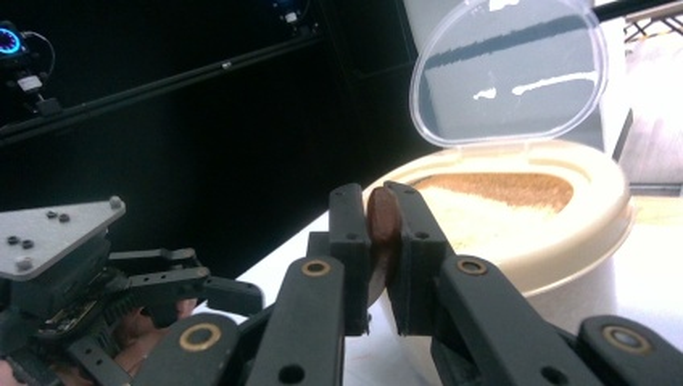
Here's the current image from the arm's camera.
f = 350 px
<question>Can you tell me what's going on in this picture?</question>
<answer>A dark gripper holds a thin brown object in front of an open cream-coloured container with a clear lid, with another mechanical gripper at the left.</answer>
<question>What's the camera depth reading for the point at (387, 76)?</question>
<answer>1.45 meters</answer>
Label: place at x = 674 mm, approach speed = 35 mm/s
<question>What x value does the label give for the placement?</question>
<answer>674 mm</answer>
<question>Farther one, the point at (661, 134) or the point at (590, 139)?</question>
<answer>the point at (661, 134)</answer>
<question>How much distance separates the camera from the point at pixel (382, 221)?</question>
<answer>0.09 meters</answer>
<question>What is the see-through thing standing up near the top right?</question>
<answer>A clear container lid</answer>
